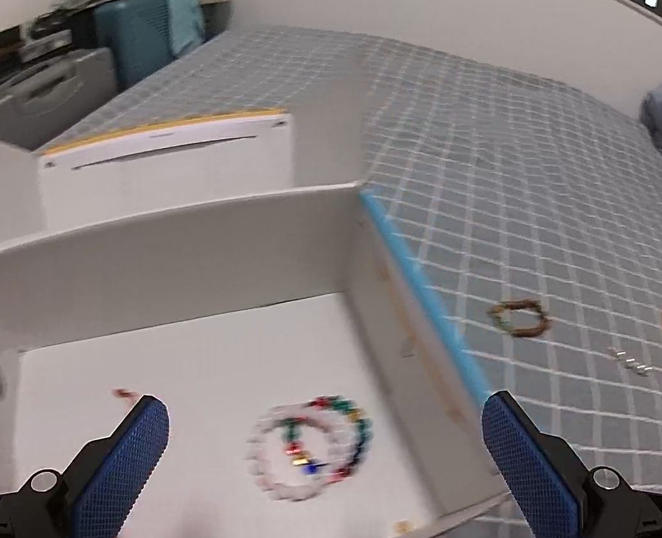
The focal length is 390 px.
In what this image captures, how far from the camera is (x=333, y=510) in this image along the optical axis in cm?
22.9

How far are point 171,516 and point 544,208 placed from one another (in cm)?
62.2

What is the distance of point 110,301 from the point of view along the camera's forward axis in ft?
0.923

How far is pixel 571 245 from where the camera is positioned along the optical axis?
0.485 meters

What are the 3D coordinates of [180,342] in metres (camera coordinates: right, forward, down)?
(-0.128, 0.312, 0.061)

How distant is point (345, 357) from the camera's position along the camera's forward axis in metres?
0.318

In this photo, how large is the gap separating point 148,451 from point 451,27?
1.254 meters

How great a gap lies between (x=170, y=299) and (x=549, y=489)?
0.299 meters

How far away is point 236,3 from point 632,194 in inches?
50.99

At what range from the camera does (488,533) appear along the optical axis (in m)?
0.213

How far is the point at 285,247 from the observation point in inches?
12.00

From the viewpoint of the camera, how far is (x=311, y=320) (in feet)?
1.120

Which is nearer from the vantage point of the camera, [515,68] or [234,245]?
[234,245]

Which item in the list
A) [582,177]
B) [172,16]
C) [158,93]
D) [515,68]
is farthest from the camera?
[515,68]

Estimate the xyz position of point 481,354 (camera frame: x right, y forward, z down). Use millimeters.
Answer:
(136, 328, 76)

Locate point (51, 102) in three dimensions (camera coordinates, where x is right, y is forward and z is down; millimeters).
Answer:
(-613, 646, -383)

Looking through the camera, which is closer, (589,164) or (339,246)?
(339,246)

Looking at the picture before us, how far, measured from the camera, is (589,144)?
783mm

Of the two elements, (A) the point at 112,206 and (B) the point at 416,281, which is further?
(A) the point at 112,206

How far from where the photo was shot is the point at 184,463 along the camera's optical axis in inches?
9.48

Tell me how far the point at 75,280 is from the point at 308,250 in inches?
7.46

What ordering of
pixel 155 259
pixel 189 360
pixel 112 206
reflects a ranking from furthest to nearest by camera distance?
pixel 112 206, pixel 189 360, pixel 155 259

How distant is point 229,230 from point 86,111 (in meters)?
0.790
